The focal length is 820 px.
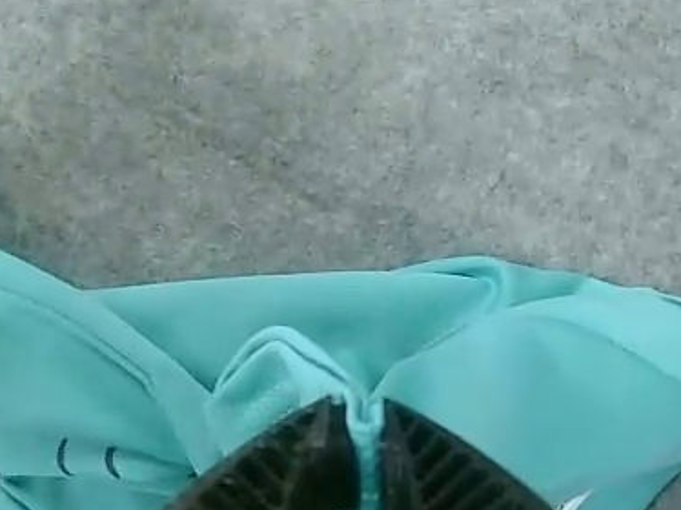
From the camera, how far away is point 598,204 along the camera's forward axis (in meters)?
0.24

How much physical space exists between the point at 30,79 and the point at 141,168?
4.9 centimetres

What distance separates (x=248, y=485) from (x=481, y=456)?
0.03 metres

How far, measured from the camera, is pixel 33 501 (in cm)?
23.5

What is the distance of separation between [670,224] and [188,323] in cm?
14.2

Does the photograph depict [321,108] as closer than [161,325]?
No

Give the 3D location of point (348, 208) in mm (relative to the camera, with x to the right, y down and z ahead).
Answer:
(3, -14, 256)

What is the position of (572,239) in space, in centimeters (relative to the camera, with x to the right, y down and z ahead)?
(6.9, -0.5, 24.4)

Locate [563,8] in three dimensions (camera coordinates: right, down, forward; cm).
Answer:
(6.9, -7.7, 25.9)

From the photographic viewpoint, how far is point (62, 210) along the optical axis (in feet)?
0.89

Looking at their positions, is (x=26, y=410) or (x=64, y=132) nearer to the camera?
(x=26, y=410)

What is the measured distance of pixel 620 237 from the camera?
9.51 inches

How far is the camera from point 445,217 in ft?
0.82

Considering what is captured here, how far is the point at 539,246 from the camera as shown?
0.802ft

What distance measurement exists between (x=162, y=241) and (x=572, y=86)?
135 millimetres

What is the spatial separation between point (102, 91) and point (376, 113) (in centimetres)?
8.9

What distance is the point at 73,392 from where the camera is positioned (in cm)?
21.4

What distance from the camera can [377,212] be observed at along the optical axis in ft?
0.84

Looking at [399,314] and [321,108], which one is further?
[321,108]

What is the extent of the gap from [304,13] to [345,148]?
0.153 ft

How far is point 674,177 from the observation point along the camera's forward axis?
243 millimetres
